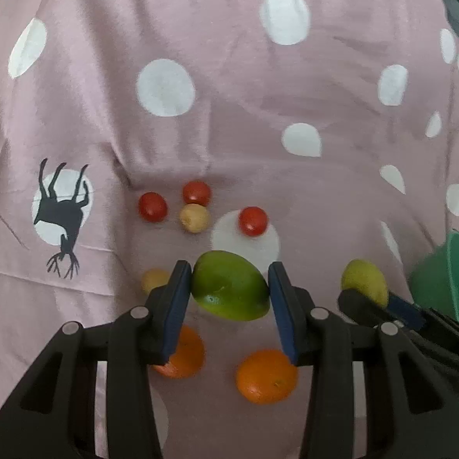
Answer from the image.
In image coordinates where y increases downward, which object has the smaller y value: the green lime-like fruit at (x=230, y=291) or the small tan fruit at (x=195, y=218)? the small tan fruit
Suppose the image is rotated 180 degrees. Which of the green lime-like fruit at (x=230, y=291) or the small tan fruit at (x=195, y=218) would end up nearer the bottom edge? the small tan fruit
